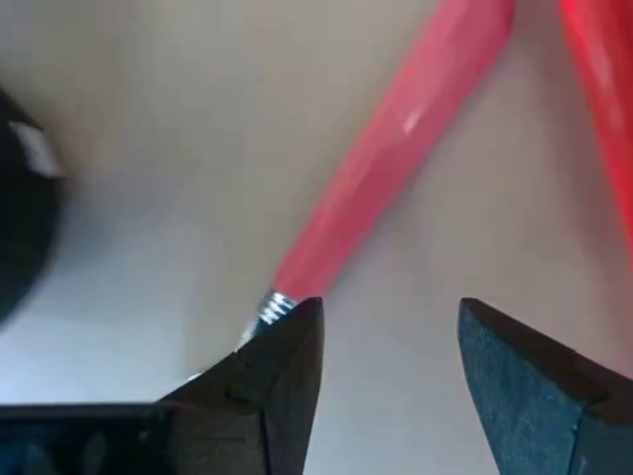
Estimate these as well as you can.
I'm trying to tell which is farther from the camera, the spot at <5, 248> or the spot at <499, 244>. spot at <499, 244>
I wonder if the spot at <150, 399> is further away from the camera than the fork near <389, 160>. Yes
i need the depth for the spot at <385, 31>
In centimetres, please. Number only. 13
